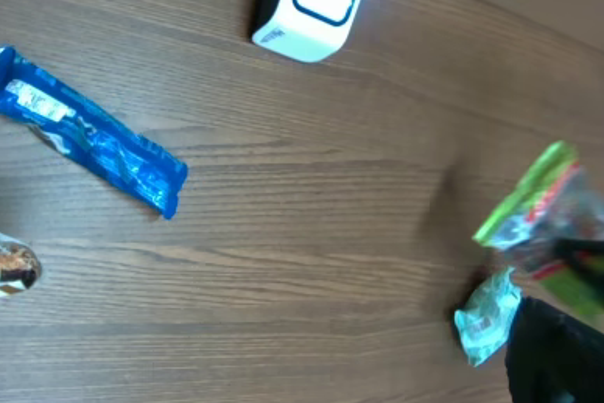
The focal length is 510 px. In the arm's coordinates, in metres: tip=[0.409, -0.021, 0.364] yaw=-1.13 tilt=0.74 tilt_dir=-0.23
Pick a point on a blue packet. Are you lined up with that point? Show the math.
Blue packet: pixel (24, 94)
Where the gripper would land if lowered straight down: (9, 225)
Error right in the image ≈ 0.001 m
Error up in the image ≈ 0.105 m
Image right, in the arm's axes = (cos(yaw), sin(yaw)) = (cos(-1.13), sin(-1.13)) = (0.427, -0.904)
Image up, in the arm's axes = (-sin(yaw), cos(yaw)) = (0.904, 0.427)
Move = error right · image right + error up · image up = 0.001 · (0.427, -0.904) + 0.105 · (0.904, 0.427) = (0.095, 0.044) m
Target = tip + move = (0.409, -0.021) + (0.095, 0.044) = (0.504, 0.023) m
Distance to move = √(0.095² + 0.044²) = 0.105 m
Lined up (within 0.02 m)? 0.105 ≥ 0.02, so no
